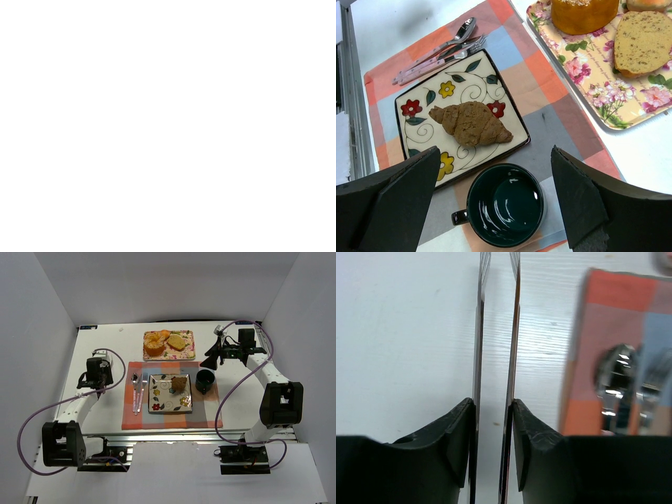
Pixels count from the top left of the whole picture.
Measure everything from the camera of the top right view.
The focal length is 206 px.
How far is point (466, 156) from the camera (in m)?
0.334
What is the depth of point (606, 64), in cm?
32.8
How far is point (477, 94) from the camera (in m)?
0.370
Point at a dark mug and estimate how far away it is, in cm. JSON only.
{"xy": [504, 204], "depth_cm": 28.7}
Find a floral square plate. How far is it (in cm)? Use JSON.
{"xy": [420, 131], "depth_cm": 37.7}
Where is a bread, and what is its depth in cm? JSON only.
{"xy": [471, 123], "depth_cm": 30.2}
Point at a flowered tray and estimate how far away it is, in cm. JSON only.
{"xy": [588, 88], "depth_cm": 32.4}
